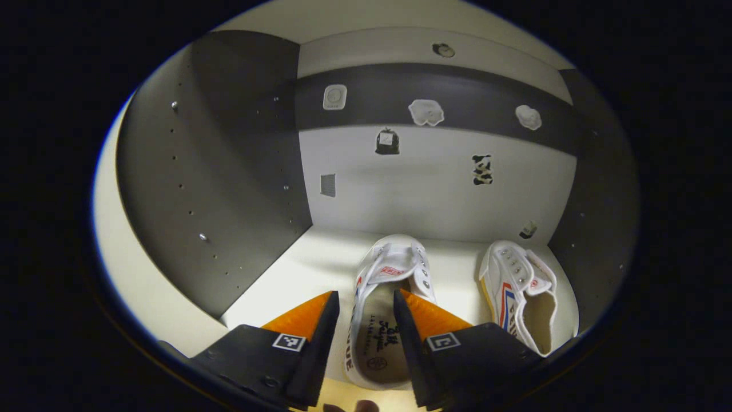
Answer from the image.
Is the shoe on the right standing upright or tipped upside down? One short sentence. It's upright, with its opening visible.
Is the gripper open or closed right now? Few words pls Open, jaws apart
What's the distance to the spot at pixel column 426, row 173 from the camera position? 23.7 centimetres
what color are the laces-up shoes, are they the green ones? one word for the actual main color White
